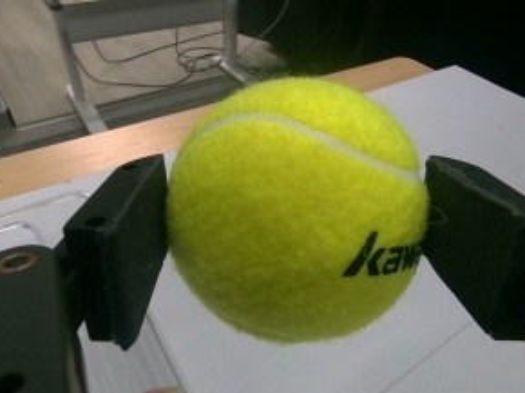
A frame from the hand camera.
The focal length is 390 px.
the tennis ball at (297, 207) - width: 5.4 cm.
the tennis ball at (297, 207) distance to camera: 6.6 cm.
